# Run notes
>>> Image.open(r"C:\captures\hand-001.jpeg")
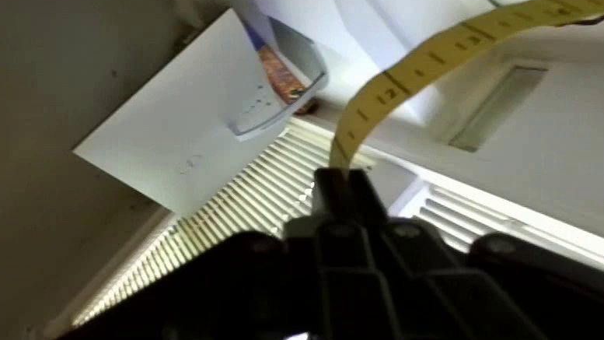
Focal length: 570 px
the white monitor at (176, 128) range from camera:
1.04 m
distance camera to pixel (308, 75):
1.28 m
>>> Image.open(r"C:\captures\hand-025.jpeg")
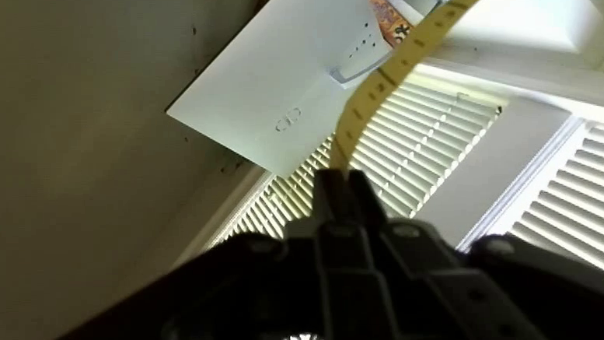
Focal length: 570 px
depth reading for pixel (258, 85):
0.91 m
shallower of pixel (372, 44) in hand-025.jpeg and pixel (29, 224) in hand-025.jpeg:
pixel (372, 44) in hand-025.jpeg
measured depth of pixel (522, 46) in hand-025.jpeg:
0.99 m
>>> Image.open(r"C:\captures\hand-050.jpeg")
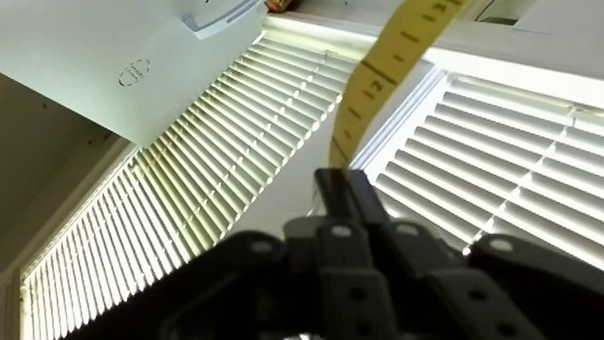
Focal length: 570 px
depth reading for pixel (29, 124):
1.57 m
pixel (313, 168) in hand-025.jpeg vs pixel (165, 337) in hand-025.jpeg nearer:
pixel (165, 337) in hand-025.jpeg
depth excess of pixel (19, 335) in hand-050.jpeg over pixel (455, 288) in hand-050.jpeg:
1.07 m
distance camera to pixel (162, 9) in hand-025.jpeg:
1.68 m
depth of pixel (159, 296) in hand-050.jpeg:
0.10 m
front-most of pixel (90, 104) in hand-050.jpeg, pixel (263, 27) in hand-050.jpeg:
pixel (90, 104) in hand-050.jpeg
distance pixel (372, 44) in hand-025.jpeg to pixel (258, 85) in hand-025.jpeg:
0.29 m
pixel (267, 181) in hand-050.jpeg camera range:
0.90 m
